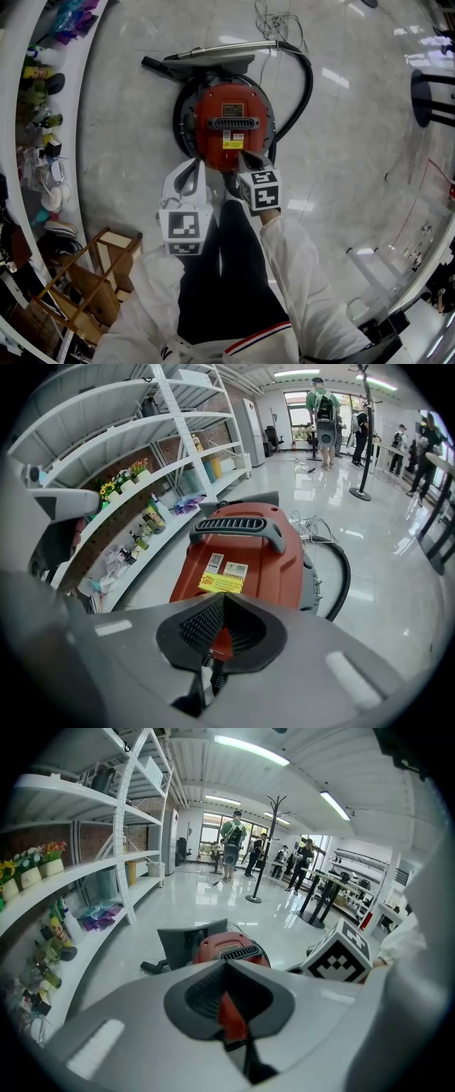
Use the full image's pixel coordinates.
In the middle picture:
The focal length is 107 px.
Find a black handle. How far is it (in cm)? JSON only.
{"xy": [238, 528], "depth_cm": 12.3}
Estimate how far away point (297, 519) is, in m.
0.714
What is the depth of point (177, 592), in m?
0.141
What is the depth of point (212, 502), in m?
0.337
